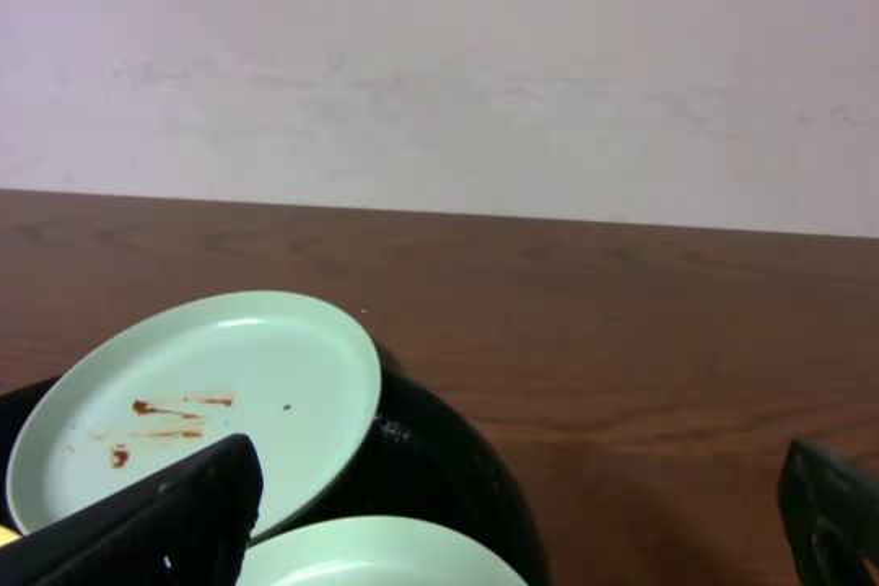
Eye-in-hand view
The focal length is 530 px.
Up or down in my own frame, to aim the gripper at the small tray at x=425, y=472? The gripper should go down.
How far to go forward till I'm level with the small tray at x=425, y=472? Roughly 15.0 cm ahead of the tips.
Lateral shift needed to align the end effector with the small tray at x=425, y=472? Looks like 4.9 cm left.
